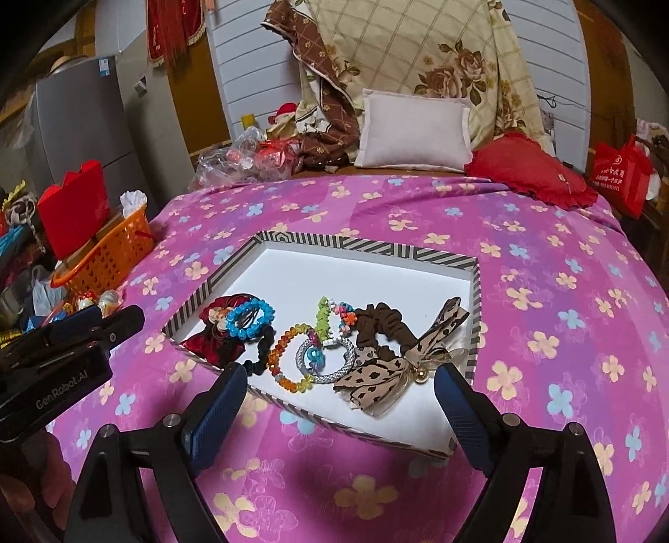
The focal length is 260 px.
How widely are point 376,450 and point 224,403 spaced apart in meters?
0.146

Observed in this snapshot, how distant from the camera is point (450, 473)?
6.03 inches

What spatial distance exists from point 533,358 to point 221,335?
34.8 cm

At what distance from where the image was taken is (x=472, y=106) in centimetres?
69.2

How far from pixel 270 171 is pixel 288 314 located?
66.8 cm

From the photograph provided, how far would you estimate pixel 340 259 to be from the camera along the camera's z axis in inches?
14.46

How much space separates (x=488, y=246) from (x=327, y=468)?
14.69 inches

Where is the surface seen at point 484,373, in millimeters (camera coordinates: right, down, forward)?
(142, 74, 211)

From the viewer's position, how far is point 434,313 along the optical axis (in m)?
0.273

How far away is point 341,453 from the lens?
18.3 cm

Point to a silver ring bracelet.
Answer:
[326,359]

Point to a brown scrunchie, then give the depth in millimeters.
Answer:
[384, 330], 243 millimeters

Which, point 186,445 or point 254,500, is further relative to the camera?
point 254,500

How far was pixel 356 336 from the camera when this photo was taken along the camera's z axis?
0.249 metres

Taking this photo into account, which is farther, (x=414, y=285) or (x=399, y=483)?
(x=414, y=285)

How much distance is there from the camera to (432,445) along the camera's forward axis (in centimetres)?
17.4

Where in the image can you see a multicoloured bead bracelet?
(289,359)

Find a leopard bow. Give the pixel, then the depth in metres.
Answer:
[388, 371], 0.205 metres

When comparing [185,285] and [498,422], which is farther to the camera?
[185,285]

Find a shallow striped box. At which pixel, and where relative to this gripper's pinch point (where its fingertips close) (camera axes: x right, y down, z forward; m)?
(368, 247), offset (0.041, -0.102, 0.206)

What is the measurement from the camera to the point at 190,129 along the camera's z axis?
3.461 feet

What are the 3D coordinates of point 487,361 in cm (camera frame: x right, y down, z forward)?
(15.0, 6.5, 22.0)

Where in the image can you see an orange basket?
(104,254)
